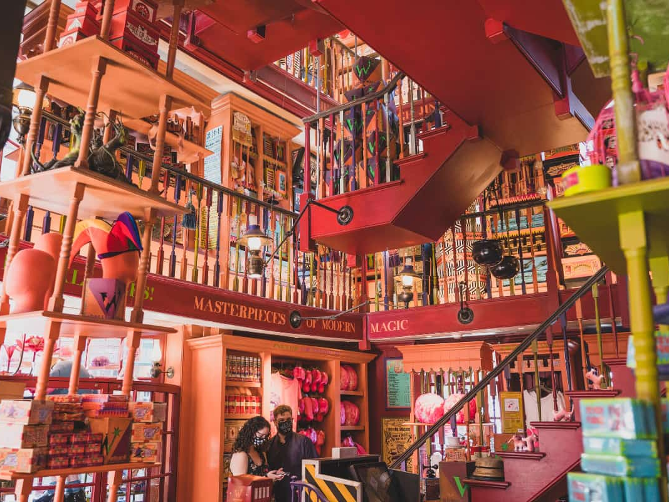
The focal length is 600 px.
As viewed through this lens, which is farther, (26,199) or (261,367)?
(261,367)

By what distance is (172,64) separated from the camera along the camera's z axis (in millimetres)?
2986

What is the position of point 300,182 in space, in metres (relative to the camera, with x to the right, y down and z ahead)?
(-0.62, -1.22, 10.76)

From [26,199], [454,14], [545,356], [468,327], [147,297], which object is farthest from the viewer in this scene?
[545,356]

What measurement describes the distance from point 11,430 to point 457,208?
421 centimetres

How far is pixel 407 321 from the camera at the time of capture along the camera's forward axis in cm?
727

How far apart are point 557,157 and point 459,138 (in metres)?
5.80

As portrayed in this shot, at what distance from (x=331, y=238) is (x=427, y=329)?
2.12 meters

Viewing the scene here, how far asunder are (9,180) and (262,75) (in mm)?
5524

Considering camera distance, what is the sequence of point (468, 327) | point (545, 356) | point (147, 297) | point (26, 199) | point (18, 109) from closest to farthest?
point (26, 199) < point (18, 109) < point (147, 297) < point (468, 327) < point (545, 356)

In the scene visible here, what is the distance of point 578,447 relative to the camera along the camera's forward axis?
3964mm

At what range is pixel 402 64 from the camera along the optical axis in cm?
393

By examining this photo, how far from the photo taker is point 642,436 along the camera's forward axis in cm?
126

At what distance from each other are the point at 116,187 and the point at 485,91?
2.75 meters

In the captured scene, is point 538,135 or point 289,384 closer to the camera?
point 538,135

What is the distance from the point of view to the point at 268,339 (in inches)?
280

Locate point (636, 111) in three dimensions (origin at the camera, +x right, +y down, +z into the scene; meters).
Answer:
(0.74, -0.34, 1.47)

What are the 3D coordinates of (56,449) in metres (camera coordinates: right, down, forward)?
(-1.03, 0.74, 2.22)

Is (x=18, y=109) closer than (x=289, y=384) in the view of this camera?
Yes

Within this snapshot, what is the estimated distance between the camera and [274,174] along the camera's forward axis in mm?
9446

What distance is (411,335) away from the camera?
7.19 metres

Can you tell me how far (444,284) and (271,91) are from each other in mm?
3748

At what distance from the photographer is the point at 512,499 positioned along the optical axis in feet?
13.8
